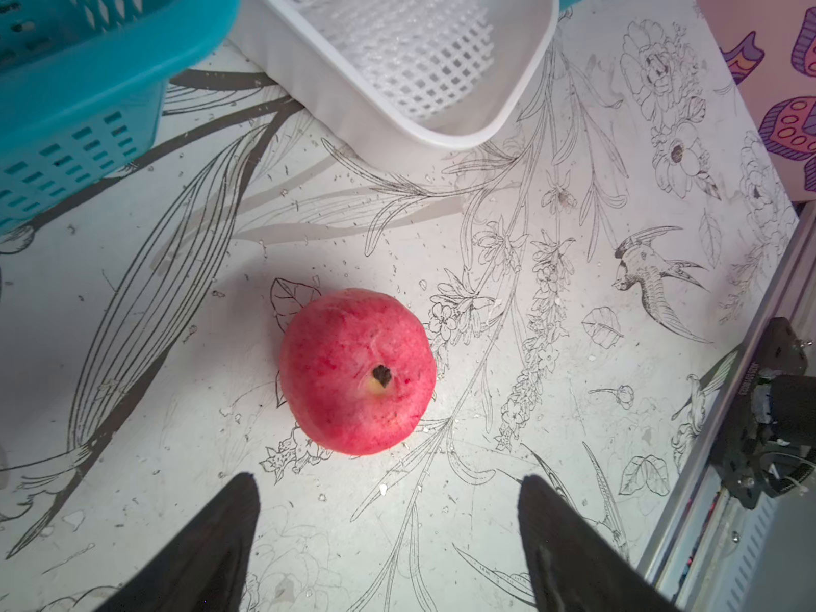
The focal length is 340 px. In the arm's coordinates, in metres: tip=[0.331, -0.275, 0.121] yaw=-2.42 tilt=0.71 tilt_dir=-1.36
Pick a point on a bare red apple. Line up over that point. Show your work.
Bare red apple: at (357, 371)
Where the gripper would land: (347, 451)
Offset right in the picture ≈ 0.001 m
Offset up in the picture ≈ 0.030 m
Picture right, in the arm's axes = (cos(yaw), sin(yaw)) = (cos(-2.42), sin(-2.42)) = (-0.751, -0.661)
Picture up, in the arm's axes = (-sin(yaw), cos(yaw)) = (0.661, -0.751)
Move = offset right × picture right + offset up × picture up = 0.001 × (-0.751, -0.661) + 0.030 × (0.661, -0.751) = (0.019, -0.023) m
New position = tip + move = (0.331, -0.275) + (0.019, -0.023) = (0.350, -0.298) m
Length of the move = √(0.019² + (-0.023)²) = 0.030 m
Lined up already (within 0.02 m)? 0.030 ≥ 0.02, so no
